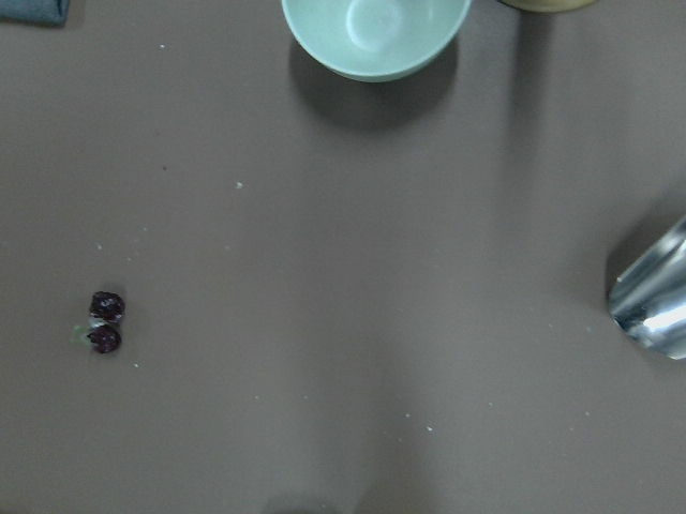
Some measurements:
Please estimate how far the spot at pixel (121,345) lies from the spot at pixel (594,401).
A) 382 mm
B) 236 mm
A
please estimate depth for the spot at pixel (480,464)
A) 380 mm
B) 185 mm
A
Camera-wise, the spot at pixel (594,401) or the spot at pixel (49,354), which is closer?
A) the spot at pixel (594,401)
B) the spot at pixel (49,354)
A
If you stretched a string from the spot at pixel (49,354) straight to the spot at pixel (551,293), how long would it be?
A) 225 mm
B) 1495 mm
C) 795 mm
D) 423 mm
D
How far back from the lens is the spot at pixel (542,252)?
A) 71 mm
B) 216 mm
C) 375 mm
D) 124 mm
C
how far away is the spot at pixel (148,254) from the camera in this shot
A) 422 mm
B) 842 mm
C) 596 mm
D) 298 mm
A
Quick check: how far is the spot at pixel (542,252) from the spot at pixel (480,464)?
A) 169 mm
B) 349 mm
A
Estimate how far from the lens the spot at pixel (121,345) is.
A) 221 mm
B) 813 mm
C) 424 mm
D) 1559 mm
C
